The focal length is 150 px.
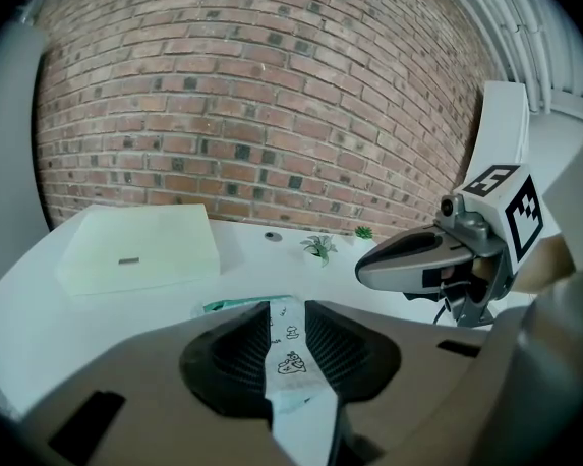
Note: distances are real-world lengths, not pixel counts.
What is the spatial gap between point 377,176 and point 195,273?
661 millimetres

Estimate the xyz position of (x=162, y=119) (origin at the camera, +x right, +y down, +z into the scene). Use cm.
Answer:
(-36.7, -32.0, 29.2)

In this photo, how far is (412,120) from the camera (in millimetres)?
432

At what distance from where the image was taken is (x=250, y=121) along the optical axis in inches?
14.23

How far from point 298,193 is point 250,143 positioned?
219 millimetres

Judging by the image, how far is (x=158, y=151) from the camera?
33.4 centimetres

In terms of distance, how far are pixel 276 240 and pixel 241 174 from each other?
0.757 ft

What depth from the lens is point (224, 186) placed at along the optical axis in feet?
1.450

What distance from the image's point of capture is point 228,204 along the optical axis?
474mm

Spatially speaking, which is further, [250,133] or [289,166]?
[289,166]

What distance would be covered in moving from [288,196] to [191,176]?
31.6cm

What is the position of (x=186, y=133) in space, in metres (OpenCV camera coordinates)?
(-0.296, -0.280, 0.335)

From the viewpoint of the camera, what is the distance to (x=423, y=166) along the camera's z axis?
1.815 ft

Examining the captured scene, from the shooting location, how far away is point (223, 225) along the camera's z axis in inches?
18.41

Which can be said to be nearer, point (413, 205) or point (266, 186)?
point (266, 186)

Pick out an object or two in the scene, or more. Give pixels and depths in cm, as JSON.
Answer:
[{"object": "pouch", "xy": [287, 356], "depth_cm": 16.9}]

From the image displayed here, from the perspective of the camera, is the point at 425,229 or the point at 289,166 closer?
the point at 425,229

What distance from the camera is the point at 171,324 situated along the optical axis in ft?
0.609
